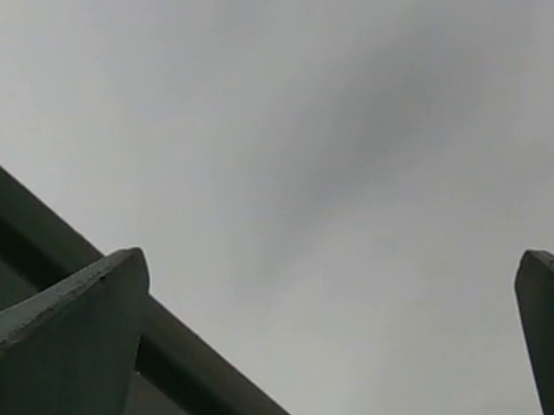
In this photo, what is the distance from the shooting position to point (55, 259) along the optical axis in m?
0.335

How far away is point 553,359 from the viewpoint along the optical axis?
0.125m

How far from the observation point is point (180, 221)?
0.324m

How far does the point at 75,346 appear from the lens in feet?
0.384

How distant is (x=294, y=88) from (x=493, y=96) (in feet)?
0.307

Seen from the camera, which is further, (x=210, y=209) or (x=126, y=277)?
(x=210, y=209)

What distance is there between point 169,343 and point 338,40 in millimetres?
174

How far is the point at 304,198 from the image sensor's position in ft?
1.033

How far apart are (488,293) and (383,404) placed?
3.11 inches

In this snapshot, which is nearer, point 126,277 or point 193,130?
point 126,277

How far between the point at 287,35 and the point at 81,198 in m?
0.129

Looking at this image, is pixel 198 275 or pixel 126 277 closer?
pixel 126 277

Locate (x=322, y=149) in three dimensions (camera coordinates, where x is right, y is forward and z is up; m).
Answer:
(0.022, 0.310, 0.028)

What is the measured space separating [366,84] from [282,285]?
0.106 m

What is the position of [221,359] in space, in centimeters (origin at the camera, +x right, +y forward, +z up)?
(-2.8, 33.5, -7.9)

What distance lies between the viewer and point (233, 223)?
1.052ft

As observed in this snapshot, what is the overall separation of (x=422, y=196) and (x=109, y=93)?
15.8 centimetres

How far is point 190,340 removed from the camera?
335 millimetres

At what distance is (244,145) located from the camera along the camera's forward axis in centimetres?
31.4

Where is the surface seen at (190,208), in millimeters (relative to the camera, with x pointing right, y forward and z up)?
(-42, 322, -1)

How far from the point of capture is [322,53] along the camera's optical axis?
11.95 inches
